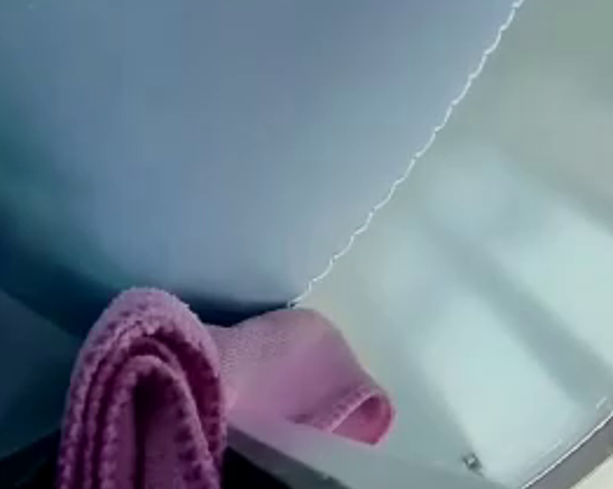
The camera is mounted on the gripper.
1. how far away is the spot at column 375, row 288 from the camera in this shot
78.4 centimetres.
2. Compare the depth of the spot at column 412, row 419 and the spot at column 384, row 270. Which is farther?
The spot at column 412, row 419.
3. Which one is less deep in the scene, the spot at column 462, row 384 or the spot at column 443, row 214?
The spot at column 443, row 214.
4. depth check: the spot at column 450, row 441 beyond the spot at column 441, row 218?
Yes.
